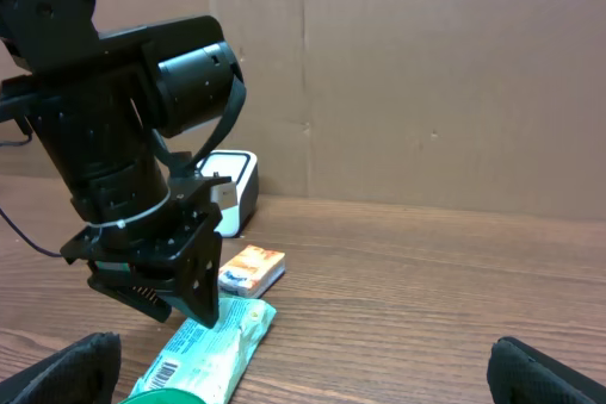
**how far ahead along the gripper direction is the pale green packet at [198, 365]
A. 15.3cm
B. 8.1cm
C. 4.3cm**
A

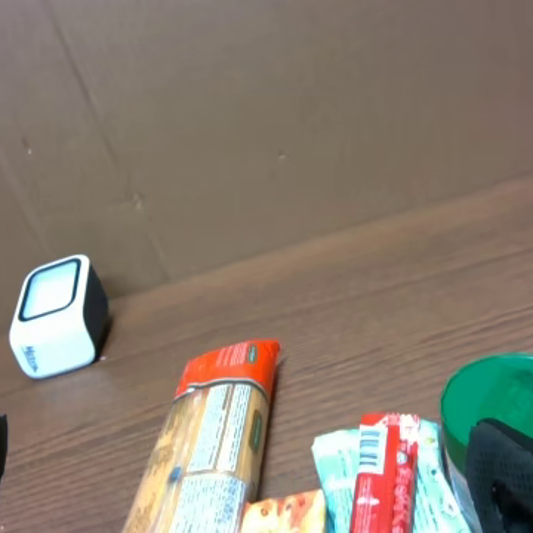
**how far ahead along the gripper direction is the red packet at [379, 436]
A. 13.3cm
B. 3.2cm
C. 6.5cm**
A

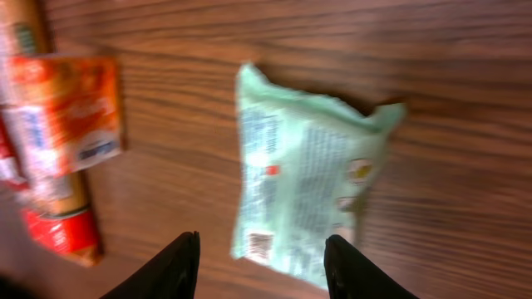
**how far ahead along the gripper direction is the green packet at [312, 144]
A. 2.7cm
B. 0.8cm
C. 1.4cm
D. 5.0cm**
D

